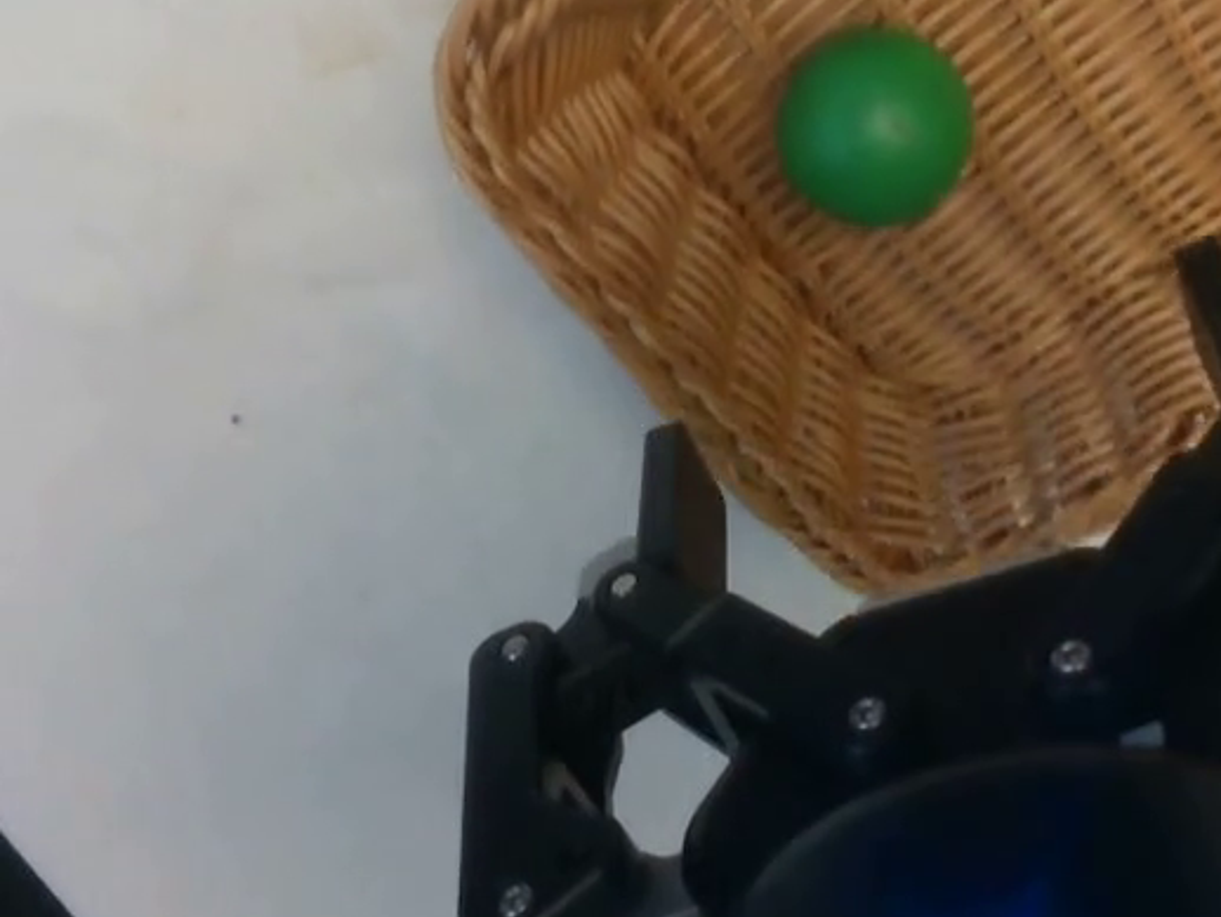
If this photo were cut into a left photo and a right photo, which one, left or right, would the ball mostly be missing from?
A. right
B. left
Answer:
B. left
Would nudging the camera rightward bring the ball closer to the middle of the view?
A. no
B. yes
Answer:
B. yes
